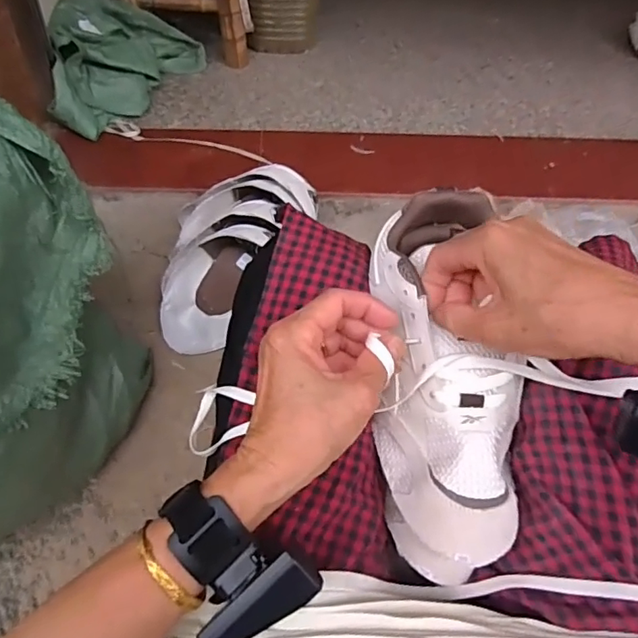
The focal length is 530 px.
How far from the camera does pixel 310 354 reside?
0.324 m

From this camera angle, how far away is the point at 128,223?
3.168 ft

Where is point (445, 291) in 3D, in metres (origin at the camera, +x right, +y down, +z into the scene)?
(0.086, -0.019, 0.370)

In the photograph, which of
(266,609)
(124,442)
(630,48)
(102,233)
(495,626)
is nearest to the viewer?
(266,609)

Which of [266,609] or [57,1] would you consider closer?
[266,609]

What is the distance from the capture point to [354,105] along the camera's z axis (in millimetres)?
1188

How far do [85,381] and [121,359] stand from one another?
78mm

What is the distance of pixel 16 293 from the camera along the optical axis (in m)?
0.537

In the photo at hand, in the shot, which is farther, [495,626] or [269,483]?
[495,626]

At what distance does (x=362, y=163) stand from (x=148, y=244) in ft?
1.490

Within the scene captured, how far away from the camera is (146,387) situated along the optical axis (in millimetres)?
794

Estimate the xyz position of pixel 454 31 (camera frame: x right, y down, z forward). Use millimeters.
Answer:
(372, -795, 1440)

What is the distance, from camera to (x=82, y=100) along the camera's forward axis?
3.488 feet

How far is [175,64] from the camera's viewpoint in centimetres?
122.6

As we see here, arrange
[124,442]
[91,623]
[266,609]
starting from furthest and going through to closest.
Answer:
[124,442] > [266,609] > [91,623]

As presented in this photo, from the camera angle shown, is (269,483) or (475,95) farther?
(475,95)

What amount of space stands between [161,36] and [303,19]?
1.185 ft

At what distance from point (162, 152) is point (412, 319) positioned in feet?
2.856

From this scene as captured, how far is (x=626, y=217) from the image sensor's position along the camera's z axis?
976 millimetres

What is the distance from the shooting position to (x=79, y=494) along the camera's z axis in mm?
751

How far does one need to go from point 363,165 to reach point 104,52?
62.2cm

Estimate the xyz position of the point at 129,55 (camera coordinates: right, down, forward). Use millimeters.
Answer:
(-425, -593, 1125)

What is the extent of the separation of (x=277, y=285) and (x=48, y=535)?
0.569 meters
